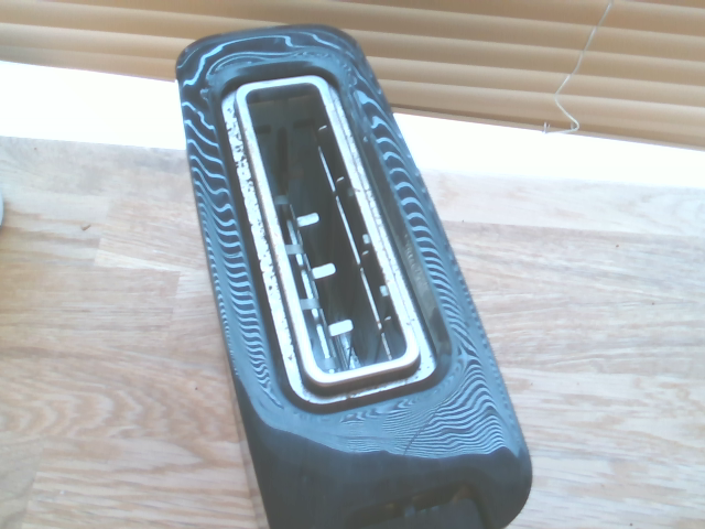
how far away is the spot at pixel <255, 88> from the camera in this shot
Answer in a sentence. The distance from the camera to the spot at pixel <255, 88> comes out to 0.267 m.
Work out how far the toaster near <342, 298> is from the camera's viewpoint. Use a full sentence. The photo places the toaster near <342, 298> at a depth of 0.276 m.
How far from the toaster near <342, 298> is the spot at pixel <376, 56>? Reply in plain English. Straight-line distance, the spot at pixel <376, 56> to the toaster near <342, 298>: 0.249 m.
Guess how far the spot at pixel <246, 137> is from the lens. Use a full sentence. The range from the camera to the spot at pixel <246, 137> is 0.254 m.
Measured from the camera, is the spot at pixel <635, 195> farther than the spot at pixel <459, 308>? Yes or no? Yes.
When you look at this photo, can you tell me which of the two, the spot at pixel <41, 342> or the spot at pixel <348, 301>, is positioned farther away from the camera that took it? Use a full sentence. Comparing the spot at pixel <348, 301> and the spot at pixel <41, 342>, the more distant object is the spot at pixel <41, 342>.
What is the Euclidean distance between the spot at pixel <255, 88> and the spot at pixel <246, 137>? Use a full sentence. The spot at pixel <255, 88> and the spot at pixel <246, 137> are 0.025 m apart.
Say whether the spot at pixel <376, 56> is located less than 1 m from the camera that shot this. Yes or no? Yes.
